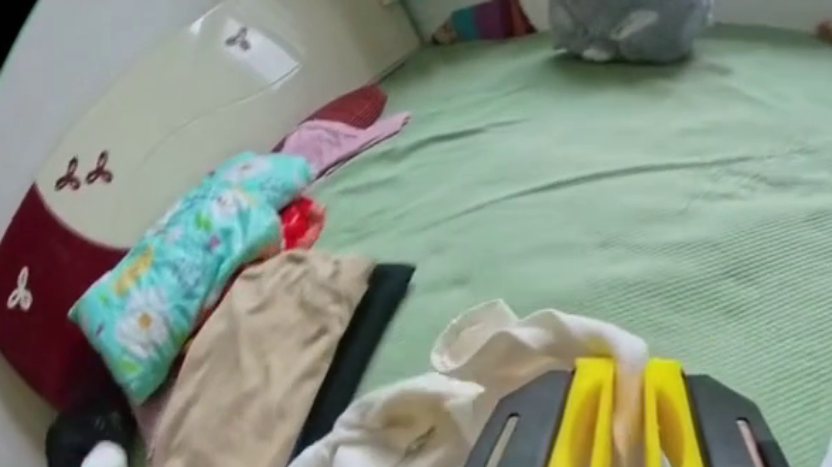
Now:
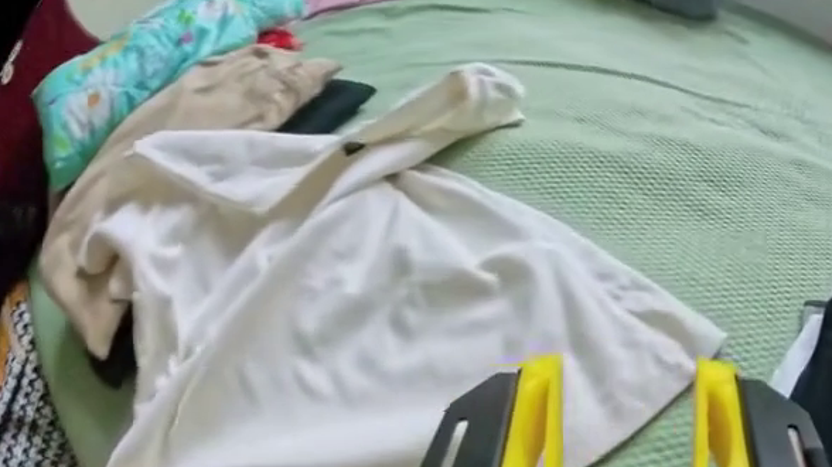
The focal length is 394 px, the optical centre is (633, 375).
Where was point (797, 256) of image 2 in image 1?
[830, 330]
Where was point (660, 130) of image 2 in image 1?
[676, 232]
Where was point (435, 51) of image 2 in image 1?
[449, 199]
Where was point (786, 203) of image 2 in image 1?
[809, 271]
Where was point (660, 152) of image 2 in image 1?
[682, 259]
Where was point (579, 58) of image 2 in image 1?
[582, 166]
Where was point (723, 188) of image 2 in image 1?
[748, 278]
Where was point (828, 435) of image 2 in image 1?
out of view
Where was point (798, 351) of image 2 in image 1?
out of view
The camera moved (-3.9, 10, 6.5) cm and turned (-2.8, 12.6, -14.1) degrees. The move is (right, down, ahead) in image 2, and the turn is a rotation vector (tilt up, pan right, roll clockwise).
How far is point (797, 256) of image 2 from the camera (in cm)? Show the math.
In image 1: (830, 330)
Lens distortion: too large to triangulate
Estimated depth ≈ 39.8 cm
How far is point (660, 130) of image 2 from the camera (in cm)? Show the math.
In image 1: (676, 232)
Lens distortion: too large to triangulate
Estimated depth ≈ 46.1 cm
